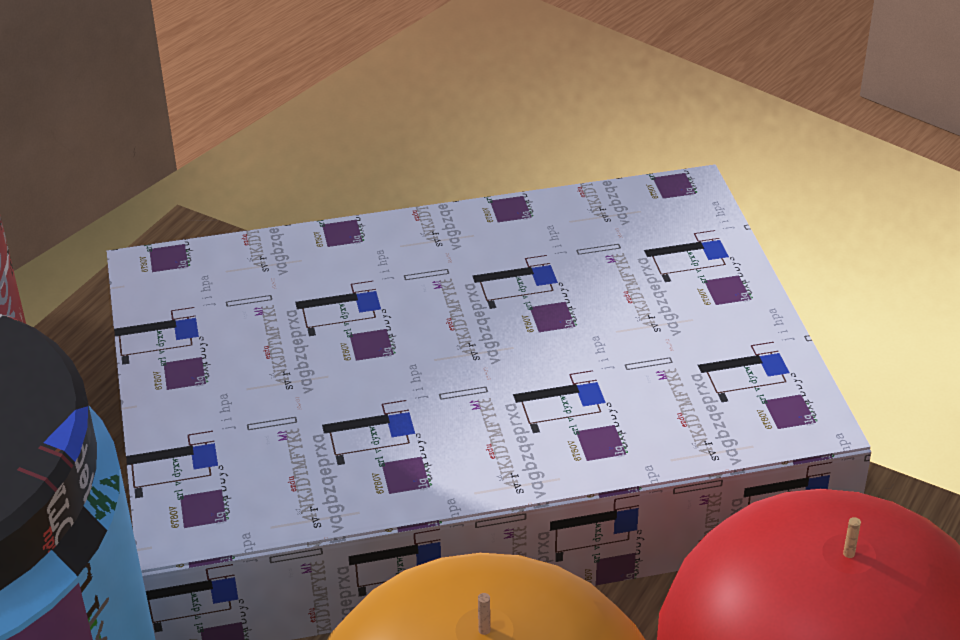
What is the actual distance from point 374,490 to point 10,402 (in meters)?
0.139

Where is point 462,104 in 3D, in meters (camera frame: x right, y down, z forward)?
(-0.006, -0.080, 0.653)

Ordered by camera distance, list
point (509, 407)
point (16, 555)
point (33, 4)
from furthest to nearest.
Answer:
point (33, 4) → point (509, 407) → point (16, 555)

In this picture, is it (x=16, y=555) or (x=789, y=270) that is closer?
(x=16, y=555)

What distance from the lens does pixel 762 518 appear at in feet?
1.313

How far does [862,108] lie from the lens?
2.271m

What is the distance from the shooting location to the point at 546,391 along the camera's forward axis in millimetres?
483

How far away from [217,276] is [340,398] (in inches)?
2.61

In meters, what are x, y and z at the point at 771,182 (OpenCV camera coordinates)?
(0.101, -0.048, 0.614)

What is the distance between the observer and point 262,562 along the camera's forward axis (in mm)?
442

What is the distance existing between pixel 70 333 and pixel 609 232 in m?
0.172

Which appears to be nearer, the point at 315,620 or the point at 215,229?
the point at 315,620

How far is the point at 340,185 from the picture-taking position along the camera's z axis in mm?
616

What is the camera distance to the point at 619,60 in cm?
67.4

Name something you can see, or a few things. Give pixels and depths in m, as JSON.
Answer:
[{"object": "book", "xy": [458, 397], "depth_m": 0.481}]

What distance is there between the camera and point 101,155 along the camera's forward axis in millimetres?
931

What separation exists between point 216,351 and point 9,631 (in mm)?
186

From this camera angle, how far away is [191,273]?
523 millimetres
